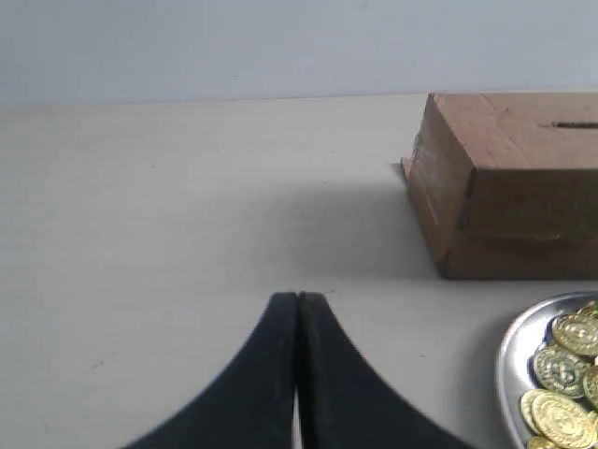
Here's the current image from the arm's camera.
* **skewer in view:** False.
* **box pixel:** x=509, y=187
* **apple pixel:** Not found.
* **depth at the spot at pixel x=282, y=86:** 67 centimetres.
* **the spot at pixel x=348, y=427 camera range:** 6 centimetres.
